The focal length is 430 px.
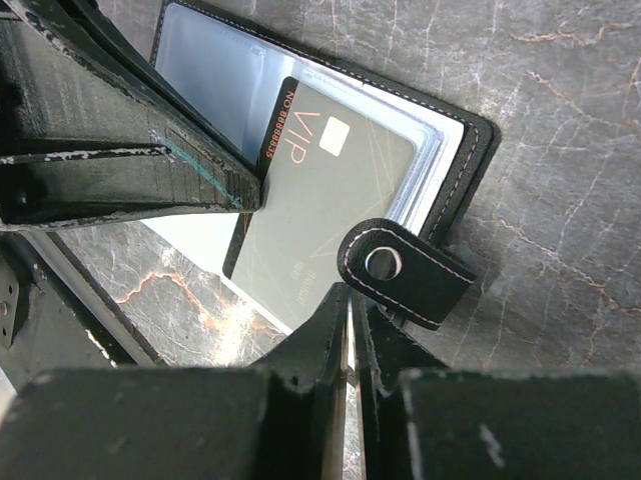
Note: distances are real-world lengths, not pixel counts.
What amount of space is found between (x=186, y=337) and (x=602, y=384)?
215mm

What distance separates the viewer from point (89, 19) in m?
0.141

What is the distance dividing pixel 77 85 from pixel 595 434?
0.154 m

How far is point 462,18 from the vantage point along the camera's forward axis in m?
0.124

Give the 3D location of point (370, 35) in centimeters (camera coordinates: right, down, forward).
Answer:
(1.7, -6.8, 14.3)

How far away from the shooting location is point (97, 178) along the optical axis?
0.496 feet

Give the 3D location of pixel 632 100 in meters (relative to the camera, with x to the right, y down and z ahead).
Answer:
(0.078, -0.035, 0.102)

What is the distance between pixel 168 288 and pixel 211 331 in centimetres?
3.6

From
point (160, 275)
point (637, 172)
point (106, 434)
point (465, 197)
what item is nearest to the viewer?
point (106, 434)

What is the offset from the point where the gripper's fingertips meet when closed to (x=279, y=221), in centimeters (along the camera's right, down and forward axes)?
(-2.5, -2.4, 1.2)

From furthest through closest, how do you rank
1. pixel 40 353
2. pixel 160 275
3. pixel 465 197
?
pixel 40 353
pixel 160 275
pixel 465 197

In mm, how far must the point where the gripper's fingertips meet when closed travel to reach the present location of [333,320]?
45

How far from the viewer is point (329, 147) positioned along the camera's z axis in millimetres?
145

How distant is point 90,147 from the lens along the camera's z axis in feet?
0.471

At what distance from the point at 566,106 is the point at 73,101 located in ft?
0.474

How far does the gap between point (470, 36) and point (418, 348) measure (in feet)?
0.306

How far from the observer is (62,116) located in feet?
0.461

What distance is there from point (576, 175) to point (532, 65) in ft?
0.108

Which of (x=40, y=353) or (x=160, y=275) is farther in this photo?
(x=40, y=353)

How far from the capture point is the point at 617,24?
10.2 centimetres

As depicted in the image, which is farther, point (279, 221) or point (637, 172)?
point (279, 221)

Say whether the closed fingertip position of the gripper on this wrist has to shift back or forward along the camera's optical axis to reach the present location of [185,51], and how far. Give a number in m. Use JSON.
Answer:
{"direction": "forward", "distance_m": 0.036}

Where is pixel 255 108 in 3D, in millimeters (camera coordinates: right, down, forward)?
(-23, -49, 163)

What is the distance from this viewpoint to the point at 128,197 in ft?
0.511

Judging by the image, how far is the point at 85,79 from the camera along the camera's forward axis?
0.136m

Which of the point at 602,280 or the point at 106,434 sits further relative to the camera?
the point at 602,280

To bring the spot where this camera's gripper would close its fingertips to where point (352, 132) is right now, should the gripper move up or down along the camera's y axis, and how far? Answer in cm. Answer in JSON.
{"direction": "up", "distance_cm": 5.3}
